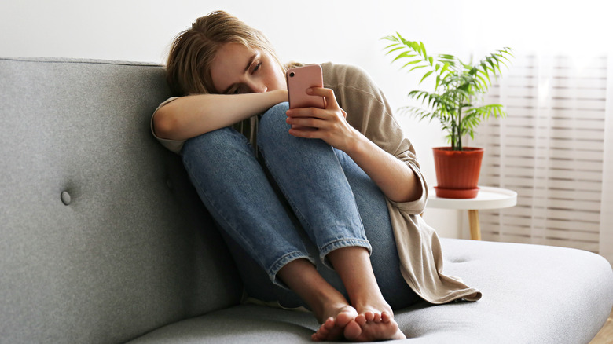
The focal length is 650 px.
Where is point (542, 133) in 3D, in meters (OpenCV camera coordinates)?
(1.03, -0.17, 2.84)

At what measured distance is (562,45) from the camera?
9.12 feet

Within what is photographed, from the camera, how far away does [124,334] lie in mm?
1097

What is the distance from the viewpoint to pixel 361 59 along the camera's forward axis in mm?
2408

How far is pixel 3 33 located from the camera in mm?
1230

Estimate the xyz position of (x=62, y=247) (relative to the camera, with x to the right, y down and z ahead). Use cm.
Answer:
(-38, 12, 102)

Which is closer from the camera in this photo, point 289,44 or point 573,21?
point 289,44

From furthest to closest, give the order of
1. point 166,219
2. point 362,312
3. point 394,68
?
1. point 394,68
2. point 166,219
3. point 362,312

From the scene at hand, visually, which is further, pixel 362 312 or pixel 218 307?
pixel 218 307

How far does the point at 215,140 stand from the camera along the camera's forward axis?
115cm

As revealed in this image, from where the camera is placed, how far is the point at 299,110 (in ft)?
3.63

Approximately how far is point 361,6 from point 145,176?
146cm

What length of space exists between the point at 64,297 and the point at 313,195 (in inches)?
16.6

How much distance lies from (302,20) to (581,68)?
1322 mm

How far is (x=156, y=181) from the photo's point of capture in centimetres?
121

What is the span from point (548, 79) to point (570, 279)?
1.64m

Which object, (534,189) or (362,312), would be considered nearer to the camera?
(362,312)

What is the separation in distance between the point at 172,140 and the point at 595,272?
99cm

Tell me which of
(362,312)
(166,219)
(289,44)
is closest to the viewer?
(362,312)

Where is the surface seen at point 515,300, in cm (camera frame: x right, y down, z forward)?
(39, 24, 121)

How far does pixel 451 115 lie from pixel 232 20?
1286 millimetres

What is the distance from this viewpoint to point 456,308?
1181 millimetres

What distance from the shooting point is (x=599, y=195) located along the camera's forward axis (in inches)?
109
